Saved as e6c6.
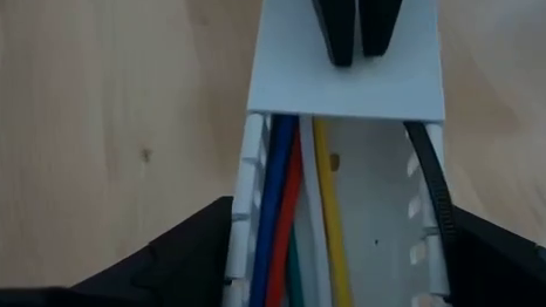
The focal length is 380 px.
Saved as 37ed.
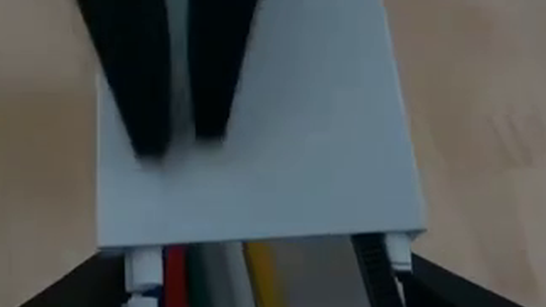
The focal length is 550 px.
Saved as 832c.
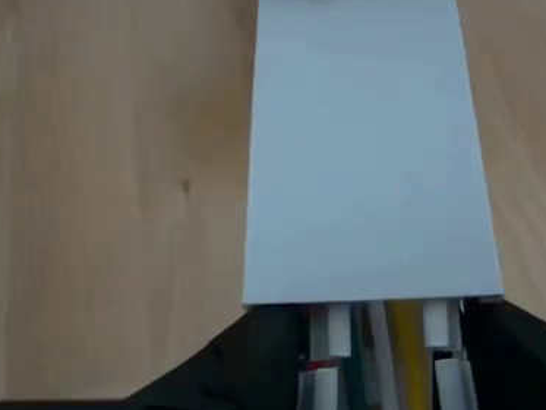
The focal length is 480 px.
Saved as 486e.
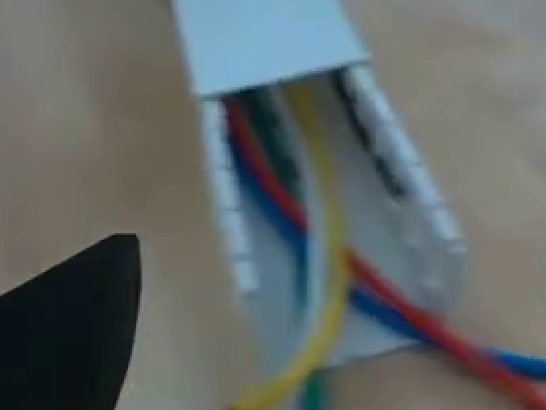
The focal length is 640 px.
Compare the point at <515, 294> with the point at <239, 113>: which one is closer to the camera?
the point at <515, 294>
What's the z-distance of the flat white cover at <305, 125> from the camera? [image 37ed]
approx. 9.8 centimeters
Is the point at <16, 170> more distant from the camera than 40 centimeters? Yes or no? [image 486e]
no
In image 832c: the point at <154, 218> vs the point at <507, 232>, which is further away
the point at <154, 218>
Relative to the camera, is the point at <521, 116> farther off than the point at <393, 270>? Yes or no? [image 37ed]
yes
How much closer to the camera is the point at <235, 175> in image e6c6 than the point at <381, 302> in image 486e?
4.1 centimeters
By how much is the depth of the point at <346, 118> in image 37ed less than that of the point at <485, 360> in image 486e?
7.3 centimeters
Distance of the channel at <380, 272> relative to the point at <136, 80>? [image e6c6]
approx. 12.7 centimeters
